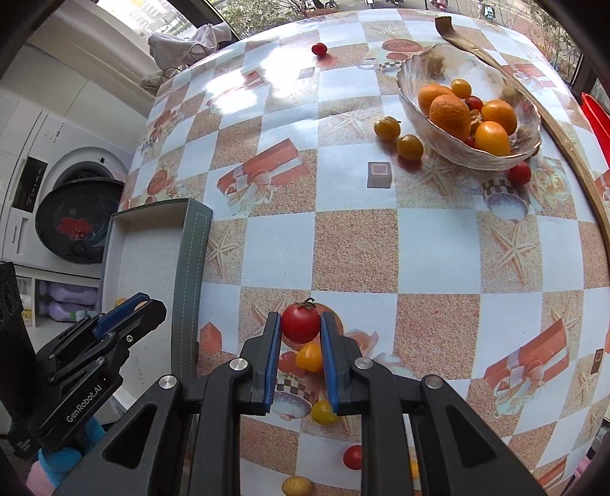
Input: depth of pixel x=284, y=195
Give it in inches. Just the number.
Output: 8.1
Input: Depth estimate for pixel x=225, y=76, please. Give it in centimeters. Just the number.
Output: 28.7
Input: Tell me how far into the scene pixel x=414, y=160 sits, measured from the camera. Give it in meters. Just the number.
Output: 0.165
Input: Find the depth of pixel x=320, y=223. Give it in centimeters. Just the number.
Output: 18.8
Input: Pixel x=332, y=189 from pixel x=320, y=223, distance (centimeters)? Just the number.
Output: 3.2
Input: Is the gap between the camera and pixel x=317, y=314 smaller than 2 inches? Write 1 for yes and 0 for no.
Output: 0
